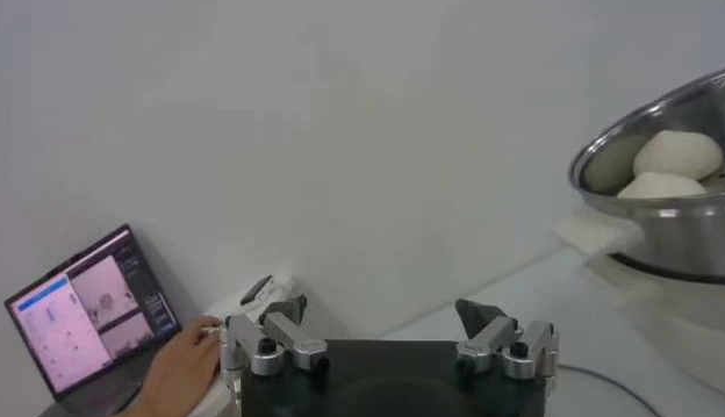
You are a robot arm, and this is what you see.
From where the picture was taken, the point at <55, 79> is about 72.4 centimeters away.
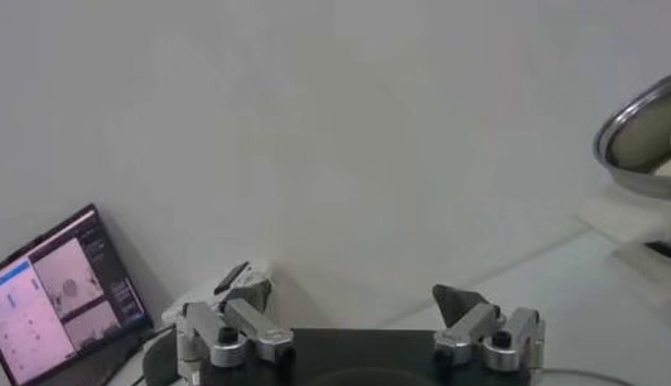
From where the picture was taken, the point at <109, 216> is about 77.1 centimeters away.
